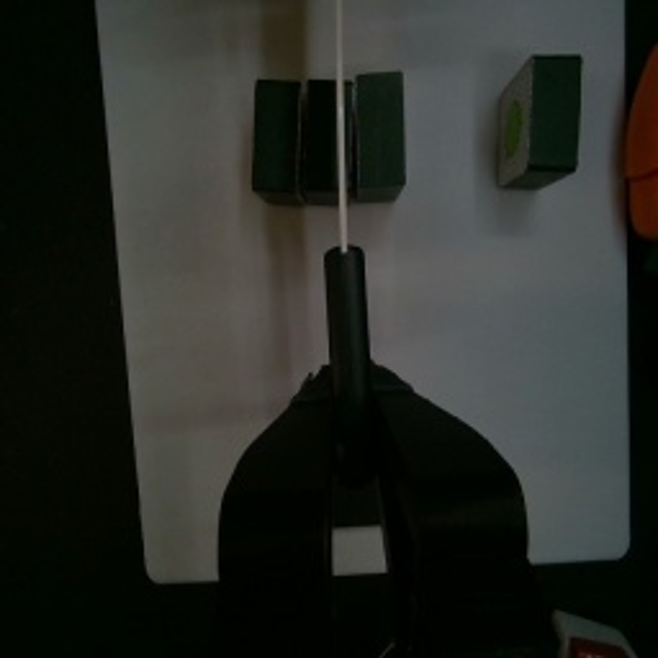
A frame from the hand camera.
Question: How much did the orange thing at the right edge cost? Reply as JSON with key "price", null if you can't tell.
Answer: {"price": null}

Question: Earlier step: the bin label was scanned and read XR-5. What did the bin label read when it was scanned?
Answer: The bin label read XR-5.

Question: What's the camera's distance to the spot located at (348, 304)? Give it in centimeters. No need to be exact.
Answer: 11 cm.

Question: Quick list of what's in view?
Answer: Dark green blocks, white board, black gripper holding a rod with a thin white tip, part of an orange object, part of a white and red object

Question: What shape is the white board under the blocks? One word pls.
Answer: Rectangular

